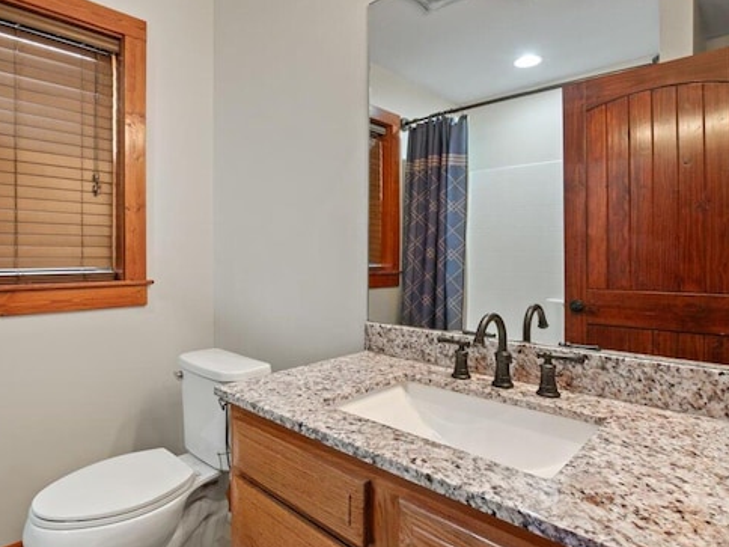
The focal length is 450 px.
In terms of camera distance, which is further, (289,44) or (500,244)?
(289,44)

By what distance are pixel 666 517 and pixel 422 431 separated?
60 cm

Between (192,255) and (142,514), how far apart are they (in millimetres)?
1128

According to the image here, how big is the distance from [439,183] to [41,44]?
162 cm

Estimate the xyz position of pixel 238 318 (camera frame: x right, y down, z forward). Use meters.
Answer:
(-0.59, 0.21, 2.02)

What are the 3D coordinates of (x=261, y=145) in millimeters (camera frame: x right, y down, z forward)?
(-451, -555, 1874)

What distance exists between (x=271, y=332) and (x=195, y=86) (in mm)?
1236

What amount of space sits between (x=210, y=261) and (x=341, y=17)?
123 cm

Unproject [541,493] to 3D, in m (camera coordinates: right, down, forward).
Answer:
(0.23, 0.29, 0.63)

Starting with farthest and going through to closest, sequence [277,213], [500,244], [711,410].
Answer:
[277,213] > [500,244] > [711,410]

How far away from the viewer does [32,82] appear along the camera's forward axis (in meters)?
1.56

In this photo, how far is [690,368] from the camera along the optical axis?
975mm

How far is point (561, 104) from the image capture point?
3.76ft

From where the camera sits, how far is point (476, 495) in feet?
2.06

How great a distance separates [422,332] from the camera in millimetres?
1381

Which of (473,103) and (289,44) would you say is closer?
(473,103)

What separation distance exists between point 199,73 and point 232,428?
1747 mm

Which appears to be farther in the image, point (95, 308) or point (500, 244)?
point (95, 308)

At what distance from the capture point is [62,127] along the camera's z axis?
65.1 inches

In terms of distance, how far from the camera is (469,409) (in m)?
1.11

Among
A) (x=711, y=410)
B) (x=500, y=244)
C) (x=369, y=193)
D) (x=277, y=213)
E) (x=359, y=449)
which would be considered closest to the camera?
(x=359, y=449)

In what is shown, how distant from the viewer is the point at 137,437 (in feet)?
6.21

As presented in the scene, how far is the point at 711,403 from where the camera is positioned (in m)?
0.95
